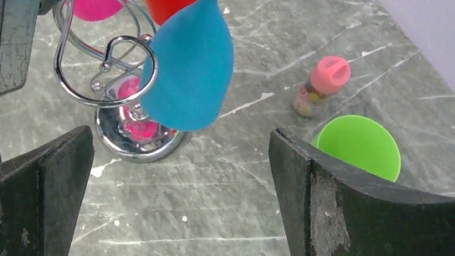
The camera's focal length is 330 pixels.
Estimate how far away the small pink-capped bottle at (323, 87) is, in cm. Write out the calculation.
Actual size ≈ 3.6 cm
Endpoints: (310, 76), (331, 94)
Apparent size = √((331 − 310)² + (94 − 76)²) = 28 px
Distance = focal length × actual size ÷ apparent size = 330 × 3.6 ÷ 28 = 42.4 cm
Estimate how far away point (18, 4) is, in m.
0.071
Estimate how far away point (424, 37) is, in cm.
54.7
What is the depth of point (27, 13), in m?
0.074
